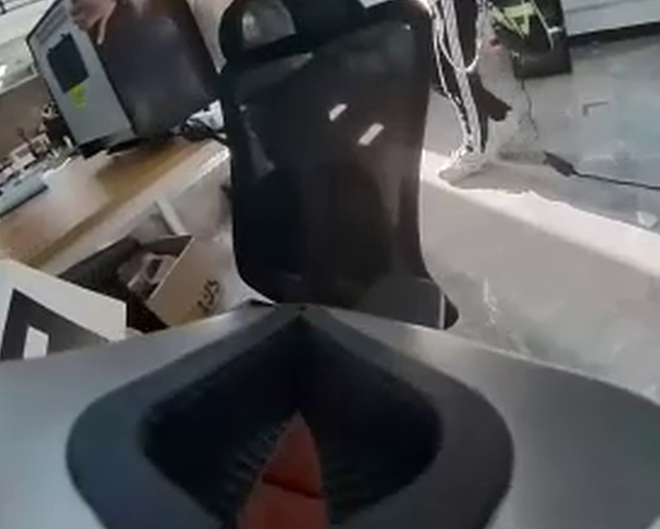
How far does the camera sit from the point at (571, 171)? 1.405 m
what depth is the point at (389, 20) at 0.494 m
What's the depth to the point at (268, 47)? 0.628 m
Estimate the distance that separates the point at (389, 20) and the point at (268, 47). 0.267 m
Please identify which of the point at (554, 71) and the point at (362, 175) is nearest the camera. The point at (362, 175)
